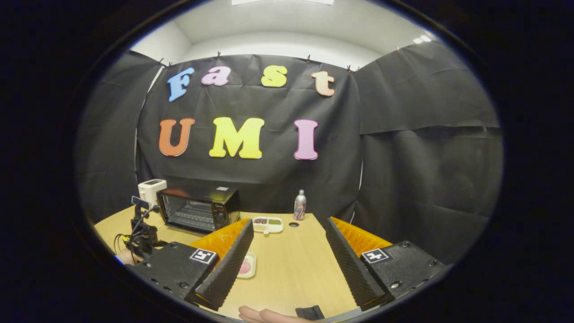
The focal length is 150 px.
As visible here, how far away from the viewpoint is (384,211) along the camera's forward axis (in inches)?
28.12

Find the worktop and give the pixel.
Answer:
(291, 264)

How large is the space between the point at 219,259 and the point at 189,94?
1.21m

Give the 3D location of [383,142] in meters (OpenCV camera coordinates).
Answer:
(0.622, -0.162, 0.792)

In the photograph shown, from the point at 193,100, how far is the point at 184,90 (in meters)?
0.17

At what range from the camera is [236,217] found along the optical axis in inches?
23.15

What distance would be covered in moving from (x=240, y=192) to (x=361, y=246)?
35.67 inches

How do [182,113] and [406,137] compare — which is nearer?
[406,137]

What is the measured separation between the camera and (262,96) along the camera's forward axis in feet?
2.93

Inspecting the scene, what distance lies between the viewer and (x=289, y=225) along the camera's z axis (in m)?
0.69

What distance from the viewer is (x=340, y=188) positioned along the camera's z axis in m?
1.00

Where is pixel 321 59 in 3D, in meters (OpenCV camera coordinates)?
(0.305, -1.099, 0.973)

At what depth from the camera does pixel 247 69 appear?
853mm

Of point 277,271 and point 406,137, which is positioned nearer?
point 277,271

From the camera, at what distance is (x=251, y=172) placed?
0.91m

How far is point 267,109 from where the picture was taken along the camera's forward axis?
905 millimetres

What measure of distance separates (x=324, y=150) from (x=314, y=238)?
0.65 meters

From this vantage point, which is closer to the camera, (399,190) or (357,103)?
(399,190)
